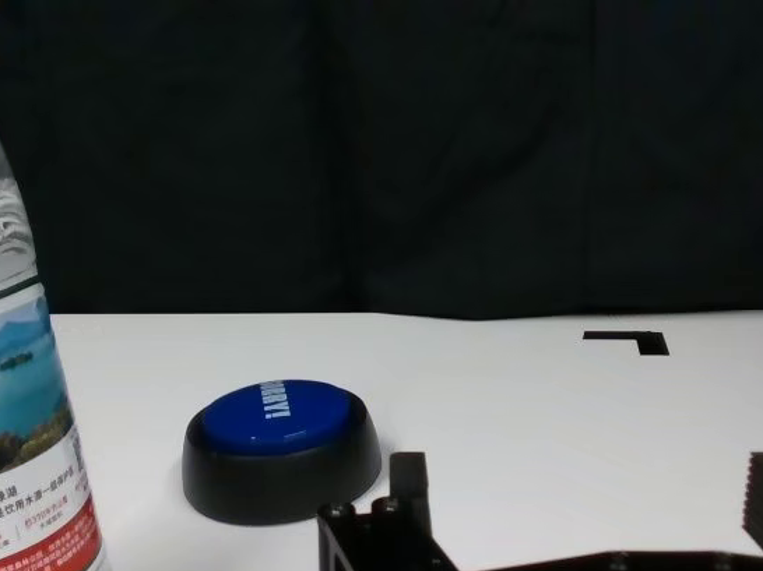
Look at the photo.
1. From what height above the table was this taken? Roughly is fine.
18 centimetres
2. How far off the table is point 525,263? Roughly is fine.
4 centimetres
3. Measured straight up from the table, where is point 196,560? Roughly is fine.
0 centimetres
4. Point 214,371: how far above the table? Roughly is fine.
0 centimetres
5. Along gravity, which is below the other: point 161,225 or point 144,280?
Point 144,280
